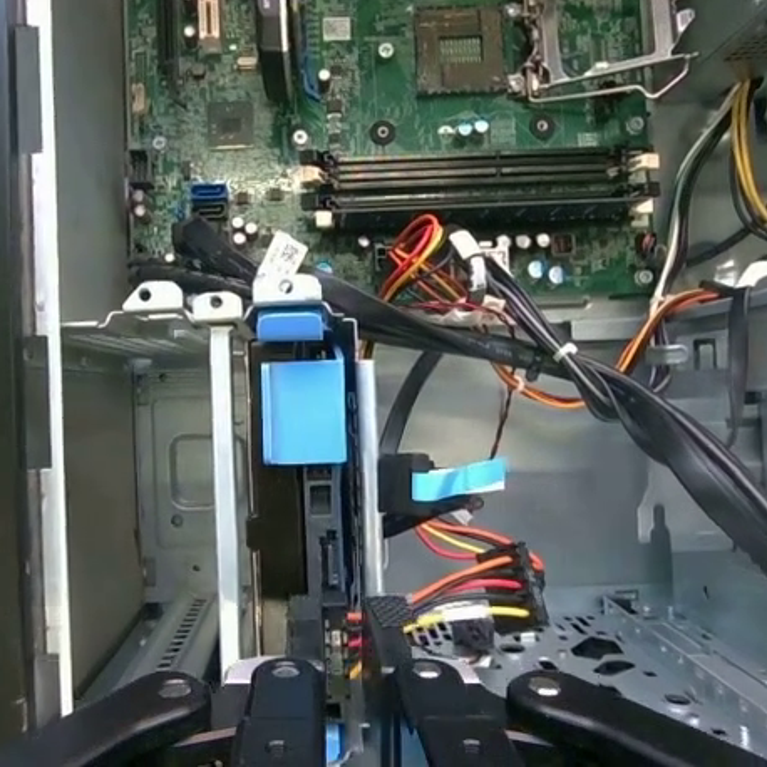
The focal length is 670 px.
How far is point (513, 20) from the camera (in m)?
0.311
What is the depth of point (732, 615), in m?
0.266
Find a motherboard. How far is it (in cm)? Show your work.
Pixel: (329, 104)
Edges: (128, 132), (647, 132)
Apparent span = 647 - 128 = 519 px
True span ≈ 24.3 cm
Distance from the camera = focal length * true span / apparent span = 670 * 24.3 / 519 = 31.4 cm
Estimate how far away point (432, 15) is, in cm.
31.1
